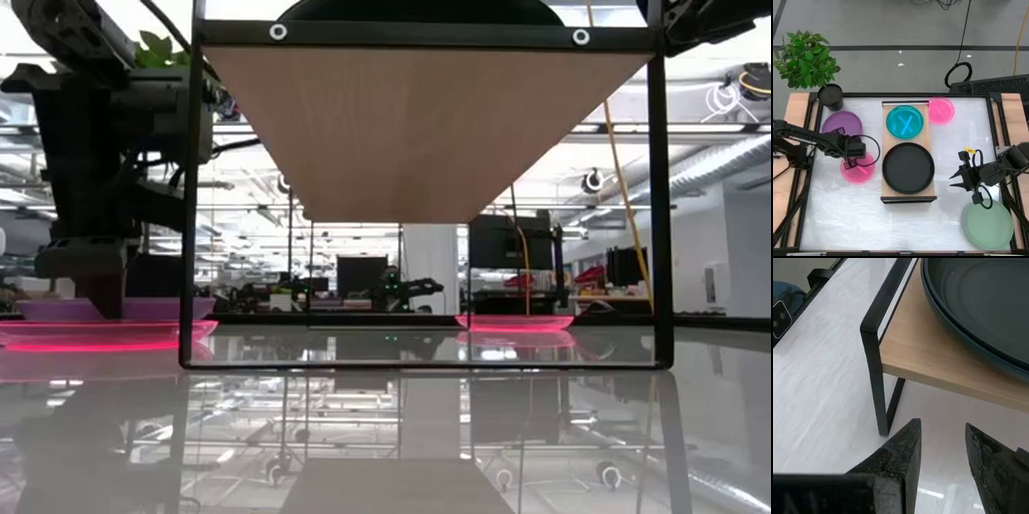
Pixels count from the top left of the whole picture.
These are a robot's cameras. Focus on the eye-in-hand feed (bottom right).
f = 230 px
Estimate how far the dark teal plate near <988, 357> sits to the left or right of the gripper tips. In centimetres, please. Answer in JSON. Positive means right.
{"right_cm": 3}
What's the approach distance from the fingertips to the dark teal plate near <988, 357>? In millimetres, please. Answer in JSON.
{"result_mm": 47}
